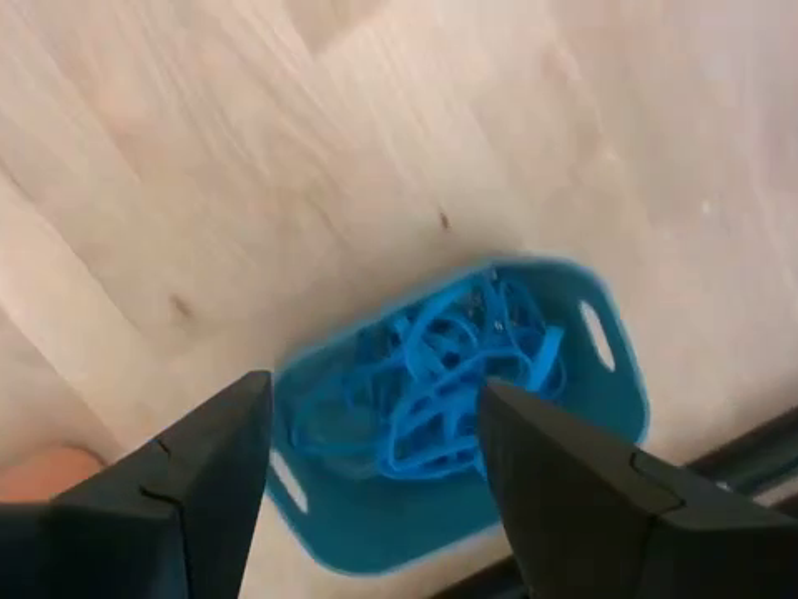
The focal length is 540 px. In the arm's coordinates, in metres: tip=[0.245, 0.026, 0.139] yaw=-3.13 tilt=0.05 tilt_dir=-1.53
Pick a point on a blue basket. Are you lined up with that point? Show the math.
Blue basket: pixel (369, 523)
Spot straight below the gripper: (352, 244)
Offset right in the picture ≈ 0.009 m
Offset up in the picture ≈ -0.124 m
Picture right, in the arm's axes = (cos(yaw), sin(yaw)) = (cos(-3.13), sin(-3.13)) = (-1.000, -0.012)
Picture up, in the arm's axes = (-sin(yaw), cos(yaw)) = (0.012, -1.000)
Move = offset right · picture right + offset up · picture up = 0.009 · (-1.000, -0.012) + (-0.124) · (0.012, -1.000) = (-0.010, 0.124) m
Target = tip + move = (0.245, 0.026) + (-0.010, 0.124) = (0.235, 0.150) m
Distance to move = √((-0.010)² + 0.124²) = 0.124 m
Lined up (within 0.02 m)? 0.124 ≥ 0.02, so no
